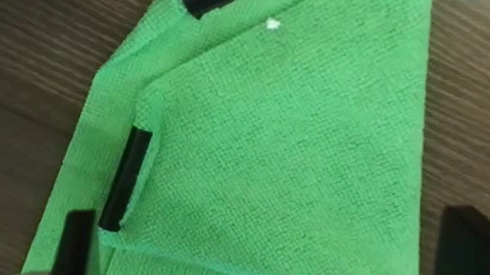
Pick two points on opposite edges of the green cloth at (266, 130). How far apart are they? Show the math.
Real size: about 15.4 cm
Opposite edges: (78, 123), (422, 136)
Apparent size = sqrt((422 - 78)^2 + (136 - 123)^2) = 344 px
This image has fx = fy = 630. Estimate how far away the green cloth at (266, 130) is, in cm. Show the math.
Depth = focal length * real size / apparent size = 630 * 15.4 / 344 = 28.2 cm
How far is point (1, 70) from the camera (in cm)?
28.8
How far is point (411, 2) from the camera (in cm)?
25.6
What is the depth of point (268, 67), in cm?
27.5
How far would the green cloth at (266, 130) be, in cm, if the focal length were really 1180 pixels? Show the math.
Depth = focal length * real size / apparent size = 1180 * 15.4 / 344 = 52.8 cm
